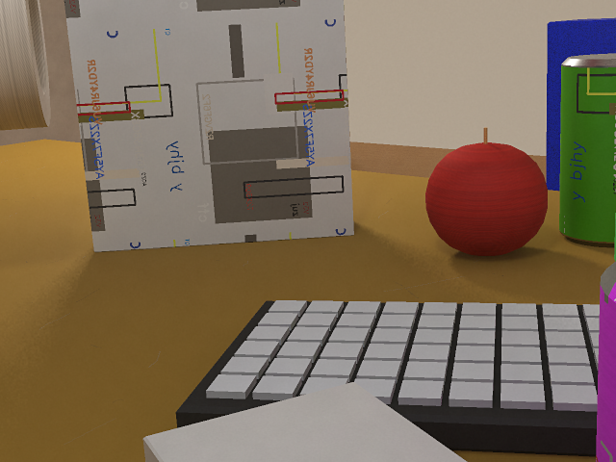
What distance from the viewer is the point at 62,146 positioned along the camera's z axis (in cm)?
120.6

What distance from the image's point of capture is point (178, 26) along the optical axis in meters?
0.602

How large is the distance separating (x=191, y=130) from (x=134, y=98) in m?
0.044

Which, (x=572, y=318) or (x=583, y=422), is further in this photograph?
(x=572, y=318)

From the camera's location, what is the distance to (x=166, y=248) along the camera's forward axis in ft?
2.090

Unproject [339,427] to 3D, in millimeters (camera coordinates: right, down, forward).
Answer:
(10, 62, 278)

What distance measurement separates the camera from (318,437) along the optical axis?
273mm

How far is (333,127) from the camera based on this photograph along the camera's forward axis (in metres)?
0.622

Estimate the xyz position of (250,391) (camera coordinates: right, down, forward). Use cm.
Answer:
(-2.3, 6.4, 35.2)

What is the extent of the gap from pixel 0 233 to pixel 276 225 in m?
0.237

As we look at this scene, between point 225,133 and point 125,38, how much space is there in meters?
0.093

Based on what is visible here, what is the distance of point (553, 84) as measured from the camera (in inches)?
80.84

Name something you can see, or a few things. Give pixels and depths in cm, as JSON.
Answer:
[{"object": "can", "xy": [608, 140], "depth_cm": 55.3}]

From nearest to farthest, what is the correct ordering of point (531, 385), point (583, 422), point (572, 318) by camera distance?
point (583, 422), point (531, 385), point (572, 318)

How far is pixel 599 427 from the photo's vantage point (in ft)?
0.781

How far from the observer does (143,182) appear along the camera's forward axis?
626mm

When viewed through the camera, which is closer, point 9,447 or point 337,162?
point 9,447

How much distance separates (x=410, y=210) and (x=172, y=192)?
198 millimetres
